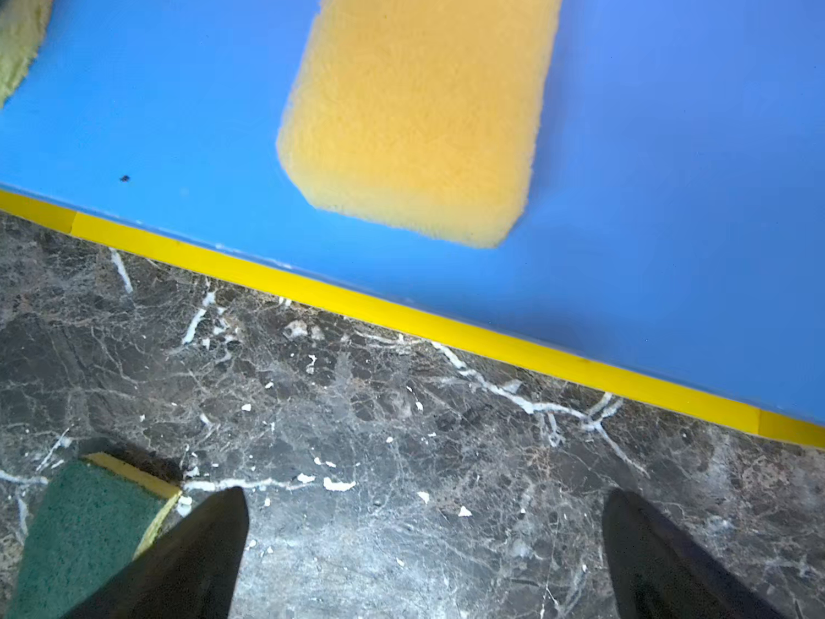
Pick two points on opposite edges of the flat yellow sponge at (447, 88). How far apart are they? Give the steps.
Physical size ≈ 7.2 cm
Endpoints: (301, 62), (542, 106)
Apparent size = √((542 − 301)² + (106 − 62)²) = 245 px
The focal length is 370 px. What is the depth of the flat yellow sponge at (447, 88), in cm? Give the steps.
Depth = focal length × physical size ÷ apparent size = 370 × 7.2 ÷ 245 = 10.9 cm
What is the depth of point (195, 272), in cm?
27.1
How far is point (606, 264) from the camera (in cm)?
12.3
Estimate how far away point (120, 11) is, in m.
0.138
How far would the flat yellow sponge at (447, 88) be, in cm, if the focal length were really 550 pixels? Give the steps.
Depth = focal length × physical size ÷ apparent size = 550 × 7.2 ÷ 245 = 16.2 cm
